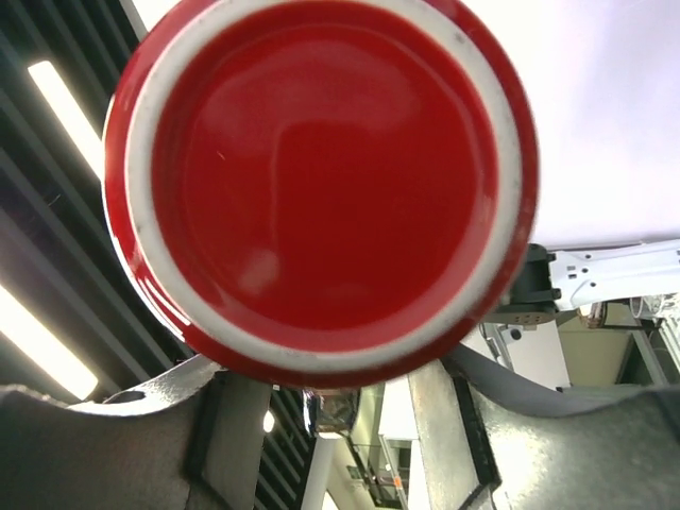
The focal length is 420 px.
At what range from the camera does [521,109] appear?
0.250ft

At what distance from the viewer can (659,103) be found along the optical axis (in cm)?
61.9

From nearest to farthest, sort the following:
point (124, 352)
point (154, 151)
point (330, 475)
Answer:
1. point (154, 151)
2. point (124, 352)
3. point (330, 475)

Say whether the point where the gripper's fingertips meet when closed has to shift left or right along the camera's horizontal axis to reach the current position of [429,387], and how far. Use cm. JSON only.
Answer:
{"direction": "right", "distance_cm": 2.3}

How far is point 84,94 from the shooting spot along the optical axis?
188.1 cm

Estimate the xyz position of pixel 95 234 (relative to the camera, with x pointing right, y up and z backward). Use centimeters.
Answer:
(-116.8, 11.9, -193.4)

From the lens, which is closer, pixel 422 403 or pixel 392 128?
pixel 392 128

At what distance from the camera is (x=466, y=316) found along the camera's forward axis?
7.8 centimetres

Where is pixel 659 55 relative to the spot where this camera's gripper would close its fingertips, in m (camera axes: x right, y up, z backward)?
(0.444, 0.305, -0.428)

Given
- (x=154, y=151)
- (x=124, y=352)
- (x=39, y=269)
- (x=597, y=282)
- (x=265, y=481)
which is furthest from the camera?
(x=265, y=481)

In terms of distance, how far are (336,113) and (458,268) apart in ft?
0.123

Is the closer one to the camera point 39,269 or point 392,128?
point 392,128

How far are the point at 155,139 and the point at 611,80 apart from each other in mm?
727

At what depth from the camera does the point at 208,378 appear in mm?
83

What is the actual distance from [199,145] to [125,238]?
2.1 cm

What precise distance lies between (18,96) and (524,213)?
2.090 m

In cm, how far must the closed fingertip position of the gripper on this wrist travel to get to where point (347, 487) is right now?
454.2

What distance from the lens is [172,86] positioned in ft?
0.233

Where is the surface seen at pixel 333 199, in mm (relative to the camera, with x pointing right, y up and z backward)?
(-2, 12, -80)

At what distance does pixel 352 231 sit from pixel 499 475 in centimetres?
4.7

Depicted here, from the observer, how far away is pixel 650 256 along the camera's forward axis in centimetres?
45.8

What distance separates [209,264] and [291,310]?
1.8cm

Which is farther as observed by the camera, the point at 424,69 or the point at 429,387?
the point at 429,387

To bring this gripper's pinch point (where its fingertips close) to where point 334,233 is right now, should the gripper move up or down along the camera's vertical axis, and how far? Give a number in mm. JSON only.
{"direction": "up", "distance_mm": 24}

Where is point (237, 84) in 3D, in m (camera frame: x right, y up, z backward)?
(-0.020, 0.032, -0.076)

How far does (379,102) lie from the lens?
0.078m

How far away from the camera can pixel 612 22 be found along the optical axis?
559 mm
